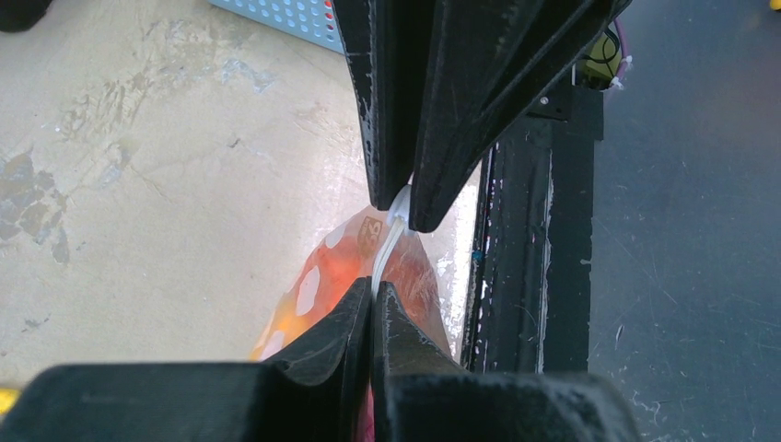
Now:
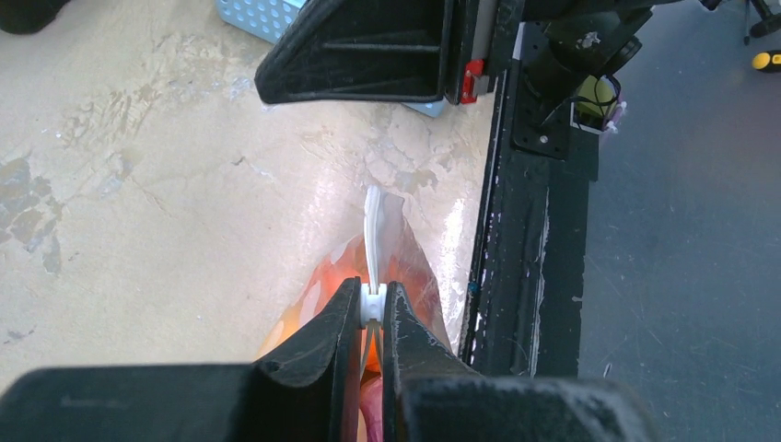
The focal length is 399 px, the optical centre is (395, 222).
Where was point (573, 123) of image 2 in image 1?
[575, 83]
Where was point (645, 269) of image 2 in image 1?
[656, 228]
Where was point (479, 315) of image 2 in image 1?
[484, 283]
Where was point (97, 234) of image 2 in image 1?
[101, 223]
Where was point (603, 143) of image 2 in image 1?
[608, 100]
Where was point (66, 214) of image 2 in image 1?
[71, 205]
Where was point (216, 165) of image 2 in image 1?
[213, 148]
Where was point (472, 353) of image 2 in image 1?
[479, 321]
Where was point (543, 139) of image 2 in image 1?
[544, 100]
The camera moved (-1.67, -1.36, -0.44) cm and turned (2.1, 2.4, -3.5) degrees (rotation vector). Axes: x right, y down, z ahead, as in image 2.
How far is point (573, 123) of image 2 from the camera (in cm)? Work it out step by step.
In image 1: (575, 83)
Lens distortion: small
With the camera's turn undone = (575, 83) rotated by (-2.1, -2.4, 3.5) degrees = (561, 112)
Shift in x = 561 − 573 = -12 px
Pixels from centre = 561 − 395 = 166 px
Depth = (focal length × move right − pixels from centre × move ahead) ÷ shift = (399 × (-1.67) − 166 × (-0.44)) ÷ (-12) = (-666.33 − (-73.04)) ÷ (-12) = -593.29 ÷ (-12) = 49.4 cm
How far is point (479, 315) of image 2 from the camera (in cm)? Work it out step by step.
In image 1: (484, 283)
Lens distortion: small
With the camera's turn undone = (484, 283) rotated by (-2.1, -2.4, 3.5) degrees = (463, 302)
Shift in x = 463 − 479 = -16 px
Pixels from centre = 463 − 395 = 68 px
Depth = (focal length × move right − pixels from centre × move ahead) ÷ shift = (399 × (-1.67) − 68 × (-0.44)) ÷ (-16) = (-666.33 − (-29.92)) ÷ (-16) = -636.41 ÷ (-16) = 39.8 cm
